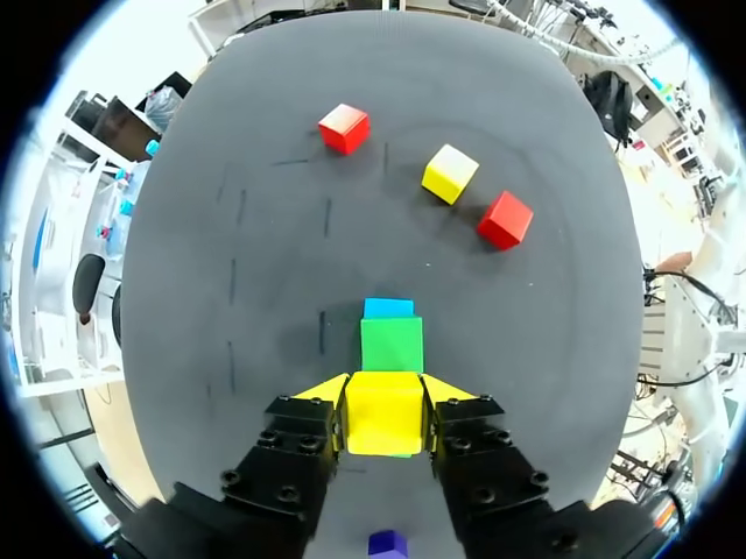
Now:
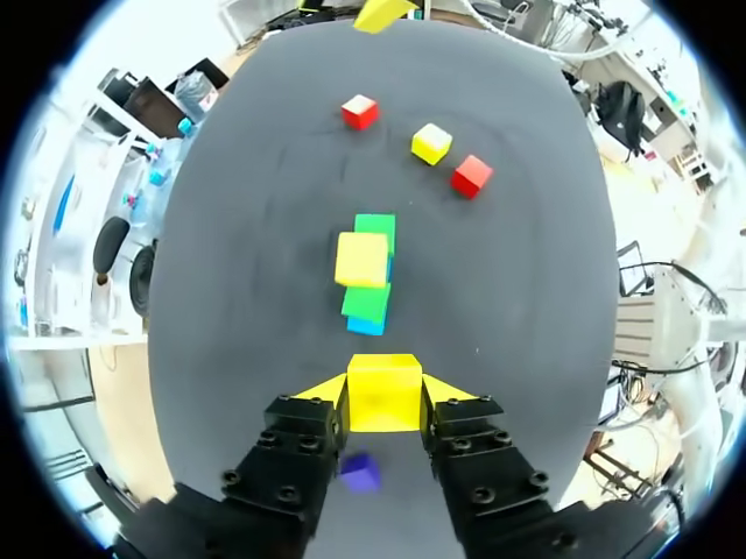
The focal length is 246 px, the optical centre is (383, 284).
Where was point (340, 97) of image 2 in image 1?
[318, 109]
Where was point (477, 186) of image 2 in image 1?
[516, 238]
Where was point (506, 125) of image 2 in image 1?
[528, 140]
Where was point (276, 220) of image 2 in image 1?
[247, 292]
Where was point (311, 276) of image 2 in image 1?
[303, 369]
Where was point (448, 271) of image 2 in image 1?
[477, 350]
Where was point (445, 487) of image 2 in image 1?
on the gripper
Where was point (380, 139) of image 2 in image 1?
[376, 166]
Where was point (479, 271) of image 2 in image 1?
[513, 343]
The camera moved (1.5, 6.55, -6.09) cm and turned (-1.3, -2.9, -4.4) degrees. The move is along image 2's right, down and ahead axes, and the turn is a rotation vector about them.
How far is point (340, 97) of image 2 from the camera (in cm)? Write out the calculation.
Match in image 1: (318, 109)
Lens distortion: too large to triangulate
Depth: about 26.6 cm
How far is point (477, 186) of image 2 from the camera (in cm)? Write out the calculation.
Match in image 1: (516, 238)
Lens distortion: too large to triangulate
Depth: about 21.4 cm
